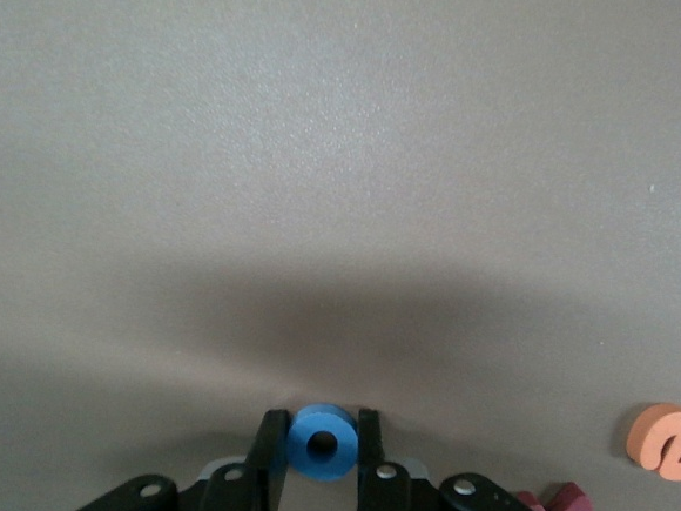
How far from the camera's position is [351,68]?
0.143 meters

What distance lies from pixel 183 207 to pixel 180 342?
0.045 metres

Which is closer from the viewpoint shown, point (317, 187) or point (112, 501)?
point (112, 501)

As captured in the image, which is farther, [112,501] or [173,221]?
[173,221]

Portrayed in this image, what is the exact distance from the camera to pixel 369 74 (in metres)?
0.144

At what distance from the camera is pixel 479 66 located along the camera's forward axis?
0.143m

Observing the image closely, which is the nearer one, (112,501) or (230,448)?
(112,501)

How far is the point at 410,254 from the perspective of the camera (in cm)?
14.9

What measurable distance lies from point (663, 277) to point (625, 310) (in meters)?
0.017

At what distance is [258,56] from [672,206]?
0.469ft

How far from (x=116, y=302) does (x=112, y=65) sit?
2.95 inches

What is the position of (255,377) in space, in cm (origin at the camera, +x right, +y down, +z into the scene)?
(-2.9, 4.1, 15.3)

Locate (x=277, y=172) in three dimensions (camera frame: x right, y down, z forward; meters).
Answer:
(-0.020, -0.027, 0.146)

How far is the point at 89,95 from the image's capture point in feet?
0.471

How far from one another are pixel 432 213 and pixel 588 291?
6.0 centimetres

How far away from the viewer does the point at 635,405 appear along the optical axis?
15.5cm

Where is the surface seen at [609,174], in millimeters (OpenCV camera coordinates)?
(88, -27, 147)

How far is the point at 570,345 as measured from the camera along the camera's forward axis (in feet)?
0.500

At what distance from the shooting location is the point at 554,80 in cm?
14.4

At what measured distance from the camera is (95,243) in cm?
14.8

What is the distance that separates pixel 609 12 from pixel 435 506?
0.508ft
